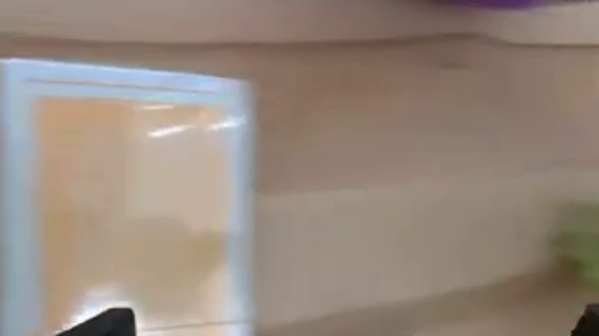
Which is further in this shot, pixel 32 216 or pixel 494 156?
pixel 494 156

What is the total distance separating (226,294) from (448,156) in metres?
0.110

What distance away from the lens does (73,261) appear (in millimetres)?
156

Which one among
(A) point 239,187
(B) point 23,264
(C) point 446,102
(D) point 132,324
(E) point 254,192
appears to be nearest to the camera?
(D) point 132,324

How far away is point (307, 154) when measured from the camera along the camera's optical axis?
0.208 m

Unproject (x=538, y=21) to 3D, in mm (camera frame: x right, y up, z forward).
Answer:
(102, 62, 260)

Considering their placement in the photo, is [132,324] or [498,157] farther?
[498,157]

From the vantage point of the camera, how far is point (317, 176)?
0.210m

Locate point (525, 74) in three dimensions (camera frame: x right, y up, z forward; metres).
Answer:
(0.095, 0.039, 0.257)

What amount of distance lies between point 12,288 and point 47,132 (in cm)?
4.1

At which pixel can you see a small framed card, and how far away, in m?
[126, 220], 0.163 m

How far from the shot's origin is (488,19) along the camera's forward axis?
0.248 m

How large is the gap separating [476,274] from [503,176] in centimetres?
4.3

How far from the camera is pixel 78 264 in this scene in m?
0.156

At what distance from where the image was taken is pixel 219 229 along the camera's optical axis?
0.572 ft

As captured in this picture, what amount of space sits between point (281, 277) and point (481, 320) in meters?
0.094

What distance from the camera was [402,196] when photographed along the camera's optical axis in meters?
0.226

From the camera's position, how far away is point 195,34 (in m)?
0.192
